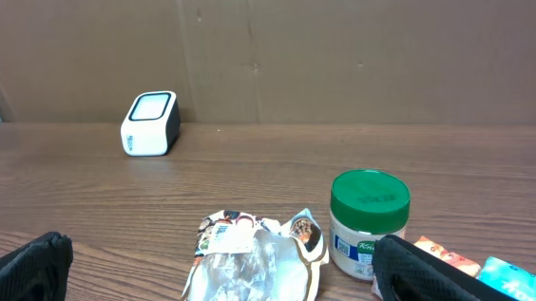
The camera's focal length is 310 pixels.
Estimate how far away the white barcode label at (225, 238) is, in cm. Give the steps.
Actual span ≈ 4.5 cm
Edge pixels: (209, 238), (252, 238)
Apparent span = 252 - 209 = 43 px
Depth = focal length · actual span / apparent span = 310 · 4.5 / 43 = 32.4 cm
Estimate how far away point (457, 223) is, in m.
0.336
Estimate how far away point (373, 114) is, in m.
0.586
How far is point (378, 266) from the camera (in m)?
0.094
